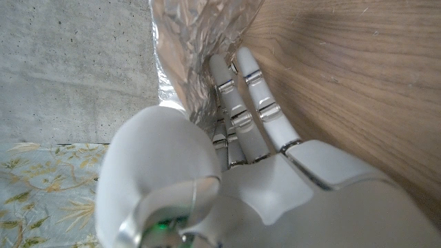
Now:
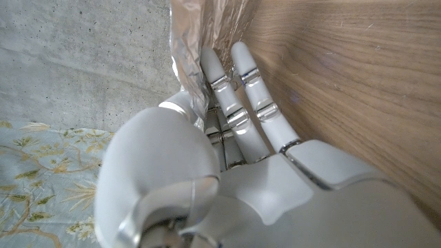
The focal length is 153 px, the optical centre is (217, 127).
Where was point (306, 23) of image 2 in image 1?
[296, 13]
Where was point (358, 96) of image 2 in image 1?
[358, 88]
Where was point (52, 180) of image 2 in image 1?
[45, 201]
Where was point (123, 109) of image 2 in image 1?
[116, 119]
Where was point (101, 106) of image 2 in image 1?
[92, 118]
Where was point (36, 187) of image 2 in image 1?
[28, 209]
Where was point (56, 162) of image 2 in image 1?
[48, 181]
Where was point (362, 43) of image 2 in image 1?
[357, 30]
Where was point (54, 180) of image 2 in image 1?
[48, 199]
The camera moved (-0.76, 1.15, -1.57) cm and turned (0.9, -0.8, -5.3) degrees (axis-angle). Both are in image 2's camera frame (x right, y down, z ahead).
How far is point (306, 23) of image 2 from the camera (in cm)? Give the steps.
Same point in image 1: (296, 13)
Lens distortion: small, but non-square pixels can throw off triangulation
Estimated depth: about 27.1 cm
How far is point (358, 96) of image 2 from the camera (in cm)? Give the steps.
Same point in image 1: (358, 88)
Lens distortion: small
Corrected for the turn = (358, 88) rotated by (-0.9, 0.8, 5.3) degrees = (364, 103)
Parallax in y = 103 - 96 = 7 px, too small to triangulate
Estimated depth: about 17.8 cm
